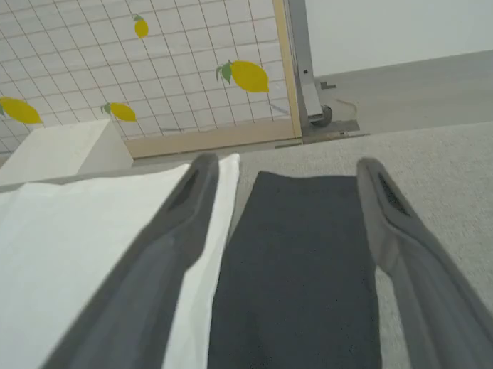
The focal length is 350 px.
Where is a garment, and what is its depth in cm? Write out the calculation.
Location: (294, 311)
Opposite edges: (218, 281), (373, 281)
Apparent size = 373 − 218 = 155 px
Physical size ≈ 9.9 cm
Depth = focal length × physical size ÷ apparent size = 350 × 9.9 ÷ 155 = 22.4 cm
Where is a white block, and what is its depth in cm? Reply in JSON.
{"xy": [77, 149], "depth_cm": 80.7}
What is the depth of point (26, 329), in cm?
22.9
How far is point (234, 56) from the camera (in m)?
0.79
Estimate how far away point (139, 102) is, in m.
0.86
